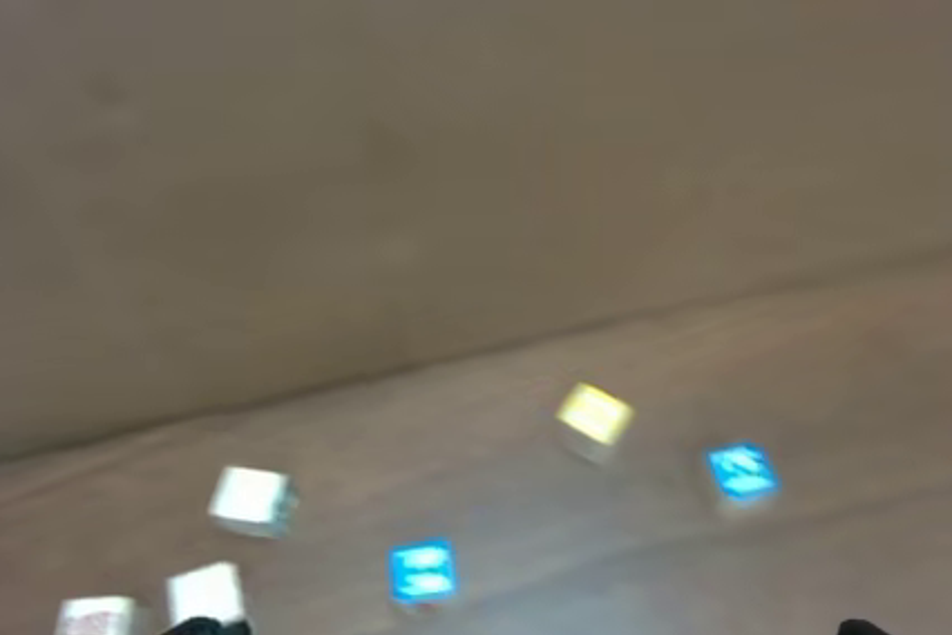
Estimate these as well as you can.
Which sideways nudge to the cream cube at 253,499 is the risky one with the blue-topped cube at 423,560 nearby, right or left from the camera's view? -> Right.
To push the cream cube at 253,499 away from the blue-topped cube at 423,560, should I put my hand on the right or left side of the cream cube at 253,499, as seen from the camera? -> Right.
